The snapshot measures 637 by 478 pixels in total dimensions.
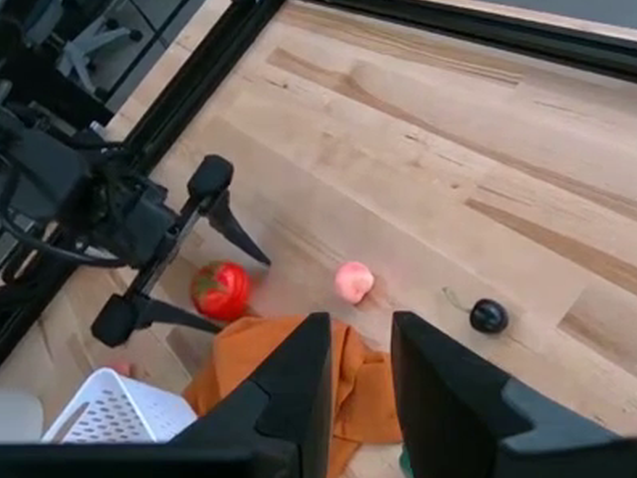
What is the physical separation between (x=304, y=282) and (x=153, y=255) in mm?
132

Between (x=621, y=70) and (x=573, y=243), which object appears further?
(x=621, y=70)

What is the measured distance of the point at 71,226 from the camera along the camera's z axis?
0.41 metres

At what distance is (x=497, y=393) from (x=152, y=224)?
0.39 m

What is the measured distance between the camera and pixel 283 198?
52.8cm

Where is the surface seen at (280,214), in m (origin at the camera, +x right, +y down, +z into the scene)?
(-0.037, -0.024, 0.520)

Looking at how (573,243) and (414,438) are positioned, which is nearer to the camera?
(414,438)

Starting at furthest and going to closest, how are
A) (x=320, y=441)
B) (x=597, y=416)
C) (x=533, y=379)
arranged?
(x=533, y=379) → (x=597, y=416) → (x=320, y=441)

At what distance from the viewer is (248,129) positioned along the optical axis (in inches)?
24.03

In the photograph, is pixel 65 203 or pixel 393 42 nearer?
pixel 65 203

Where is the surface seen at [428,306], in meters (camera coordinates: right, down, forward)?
(0.083, 0.051, 0.394)

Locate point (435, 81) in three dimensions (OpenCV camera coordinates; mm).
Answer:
(110, -148, 489)

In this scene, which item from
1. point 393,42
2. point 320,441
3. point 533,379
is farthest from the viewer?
point 393,42

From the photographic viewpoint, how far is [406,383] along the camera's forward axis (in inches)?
3.60

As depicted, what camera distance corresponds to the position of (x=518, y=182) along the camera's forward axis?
0.40 metres

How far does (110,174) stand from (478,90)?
0.32m

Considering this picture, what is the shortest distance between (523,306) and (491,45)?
0.817 feet

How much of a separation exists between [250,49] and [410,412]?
2.184 feet

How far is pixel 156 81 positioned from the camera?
2.559 ft

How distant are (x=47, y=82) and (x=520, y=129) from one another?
91.0 cm

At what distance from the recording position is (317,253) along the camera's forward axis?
473 millimetres

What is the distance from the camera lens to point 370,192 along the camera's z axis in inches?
18.59

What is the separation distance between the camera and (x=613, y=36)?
15.67 inches
